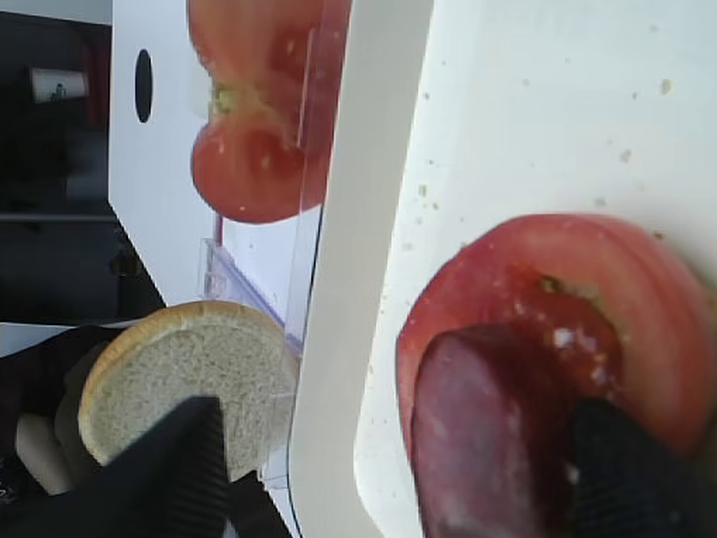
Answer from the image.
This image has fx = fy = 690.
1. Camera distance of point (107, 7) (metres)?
1.493 metres
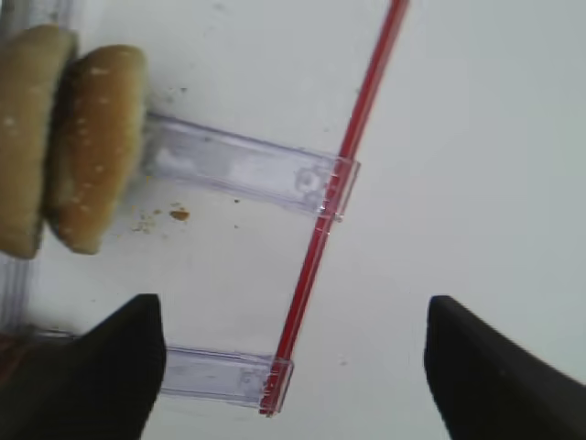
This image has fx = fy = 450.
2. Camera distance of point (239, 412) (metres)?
0.311 metres
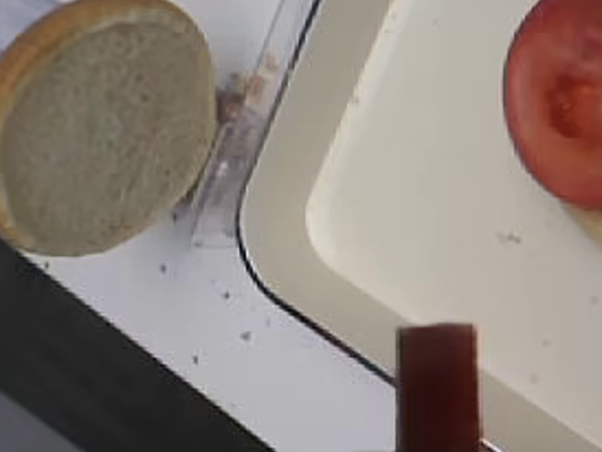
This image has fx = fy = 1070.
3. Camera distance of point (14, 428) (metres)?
0.455 metres
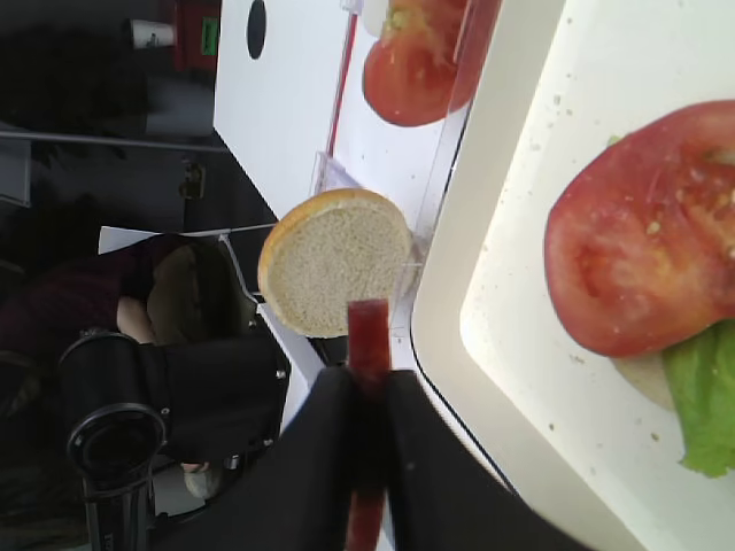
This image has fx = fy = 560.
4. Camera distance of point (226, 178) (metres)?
3.354 metres
